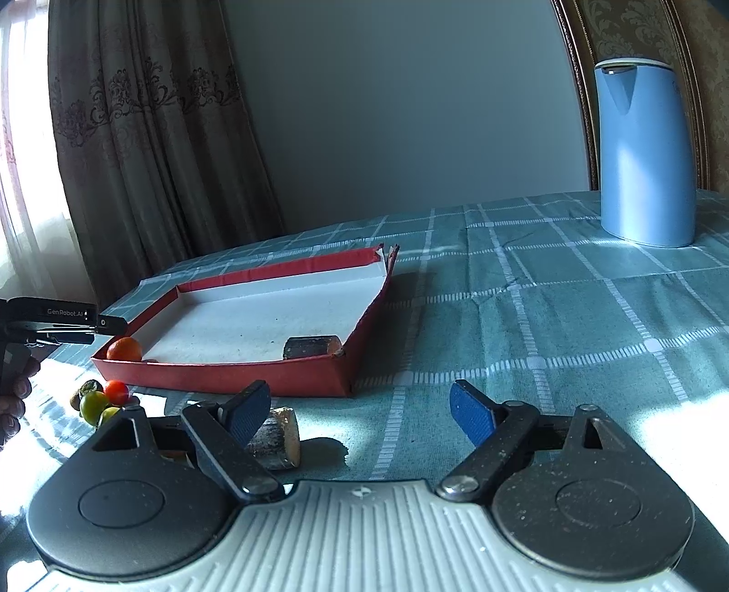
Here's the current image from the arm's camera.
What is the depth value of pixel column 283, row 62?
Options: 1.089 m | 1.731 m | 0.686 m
1.089 m
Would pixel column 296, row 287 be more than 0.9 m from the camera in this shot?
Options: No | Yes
No
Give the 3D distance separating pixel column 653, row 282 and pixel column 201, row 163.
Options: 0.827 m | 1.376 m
1.376 m
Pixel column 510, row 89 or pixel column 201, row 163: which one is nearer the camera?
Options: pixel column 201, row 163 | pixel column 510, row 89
pixel column 510, row 89
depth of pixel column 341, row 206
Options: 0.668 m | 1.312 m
1.312 m
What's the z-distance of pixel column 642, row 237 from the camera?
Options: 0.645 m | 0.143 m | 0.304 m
0.304 m
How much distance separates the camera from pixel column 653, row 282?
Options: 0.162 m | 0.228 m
0.228 m
